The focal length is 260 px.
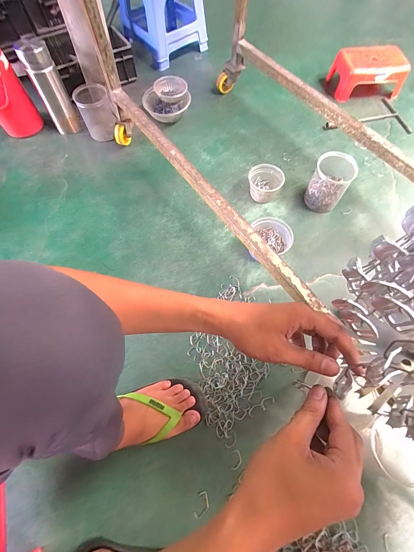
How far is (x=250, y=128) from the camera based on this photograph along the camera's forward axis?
95.3 centimetres

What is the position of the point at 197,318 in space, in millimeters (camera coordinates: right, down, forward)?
(-11, 50, 312)

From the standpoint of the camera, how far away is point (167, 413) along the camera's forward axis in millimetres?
540

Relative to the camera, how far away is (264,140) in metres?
0.94

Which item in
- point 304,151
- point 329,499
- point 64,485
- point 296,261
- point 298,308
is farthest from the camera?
point 304,151

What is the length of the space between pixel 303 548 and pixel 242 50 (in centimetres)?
134.6

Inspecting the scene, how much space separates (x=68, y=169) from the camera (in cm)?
87.2

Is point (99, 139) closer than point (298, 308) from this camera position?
No

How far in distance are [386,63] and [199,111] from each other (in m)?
0.69

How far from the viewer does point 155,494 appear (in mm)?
530

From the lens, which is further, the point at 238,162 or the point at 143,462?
the point at 238,162

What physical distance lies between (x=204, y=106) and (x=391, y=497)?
1.30 meters

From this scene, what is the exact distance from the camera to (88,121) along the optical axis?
0.95 m

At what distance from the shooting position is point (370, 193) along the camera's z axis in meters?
0.81

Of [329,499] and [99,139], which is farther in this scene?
[99,139]

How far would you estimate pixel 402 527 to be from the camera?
0.50 m

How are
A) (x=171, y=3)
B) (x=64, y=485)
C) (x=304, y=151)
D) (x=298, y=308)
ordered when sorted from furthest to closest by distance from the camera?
(x=171, y=3) > (x=304, y=151) > (x=64, y=485) > (x=298, y=308)

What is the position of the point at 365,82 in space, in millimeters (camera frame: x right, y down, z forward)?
(575, -701, 932)

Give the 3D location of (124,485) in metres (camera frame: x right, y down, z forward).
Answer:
(-0.164, 0.416, 0.538)

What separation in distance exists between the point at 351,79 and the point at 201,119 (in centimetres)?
55.1

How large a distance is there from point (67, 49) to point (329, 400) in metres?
1.41

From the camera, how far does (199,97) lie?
1084 millimetres

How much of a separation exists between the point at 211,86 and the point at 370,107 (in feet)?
2.05
